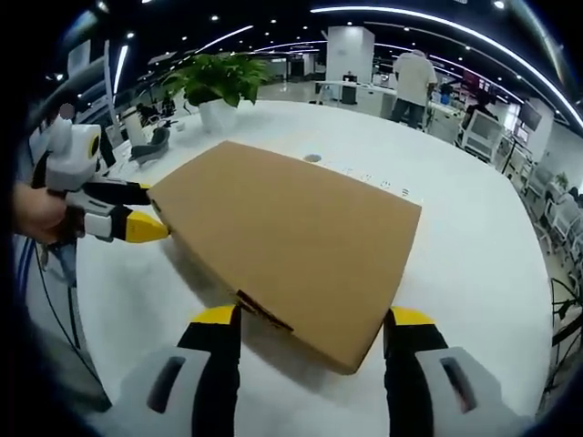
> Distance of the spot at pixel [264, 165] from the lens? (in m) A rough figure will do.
About 0.20 meters.
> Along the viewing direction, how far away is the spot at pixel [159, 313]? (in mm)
The camera is 164 millimeters from the spot at pixel [159, 313].
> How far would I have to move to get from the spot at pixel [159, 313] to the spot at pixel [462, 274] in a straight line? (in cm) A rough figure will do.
It comes to 41 centimeters.
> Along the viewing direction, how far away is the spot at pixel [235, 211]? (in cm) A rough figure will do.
About 15 centimeters.
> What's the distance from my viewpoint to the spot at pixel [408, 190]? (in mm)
About 340 millimeters.
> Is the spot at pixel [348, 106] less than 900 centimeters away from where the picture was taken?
yes
